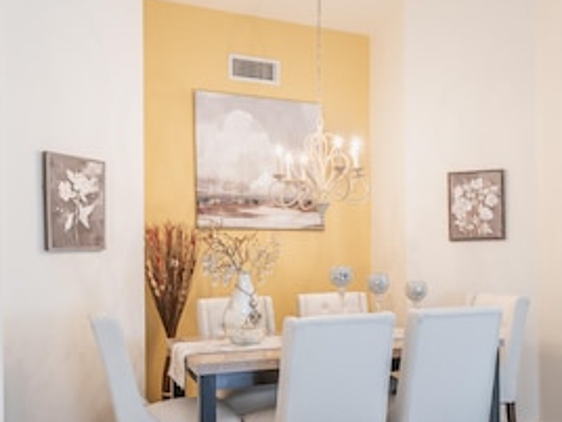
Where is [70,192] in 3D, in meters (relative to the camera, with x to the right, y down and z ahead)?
(-1.12, -0.09, 3.42)

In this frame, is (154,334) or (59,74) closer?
(59,74)

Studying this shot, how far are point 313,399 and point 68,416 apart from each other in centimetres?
163

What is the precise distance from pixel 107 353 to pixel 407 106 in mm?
2999

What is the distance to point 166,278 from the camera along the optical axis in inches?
175

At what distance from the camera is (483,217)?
13.6 feet

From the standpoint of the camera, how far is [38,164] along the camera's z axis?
3.32m

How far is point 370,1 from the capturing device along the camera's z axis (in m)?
4.91

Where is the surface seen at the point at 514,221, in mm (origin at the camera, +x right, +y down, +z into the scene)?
(1705, 76, 4081)

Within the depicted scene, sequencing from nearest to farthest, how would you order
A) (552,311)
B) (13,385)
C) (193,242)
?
(13,385), (552,311), (193,242)

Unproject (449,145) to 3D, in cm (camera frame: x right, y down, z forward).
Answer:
(130, -49, 438)

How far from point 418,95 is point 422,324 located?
2.47 m

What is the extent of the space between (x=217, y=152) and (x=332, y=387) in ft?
9.32

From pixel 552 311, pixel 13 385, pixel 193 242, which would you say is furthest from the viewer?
pixel 193 242

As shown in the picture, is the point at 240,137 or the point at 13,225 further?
the point at 240,137

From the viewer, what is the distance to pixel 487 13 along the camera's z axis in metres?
4.33

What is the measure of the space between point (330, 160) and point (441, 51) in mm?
1548

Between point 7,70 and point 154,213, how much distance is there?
5.80 ft

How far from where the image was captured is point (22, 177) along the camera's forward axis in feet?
10.5

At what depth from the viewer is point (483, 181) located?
4.18 meters

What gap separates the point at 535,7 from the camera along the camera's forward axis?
4138 millimetres

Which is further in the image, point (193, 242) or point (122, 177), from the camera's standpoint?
point (193, 242)

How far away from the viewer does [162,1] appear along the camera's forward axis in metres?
4.94
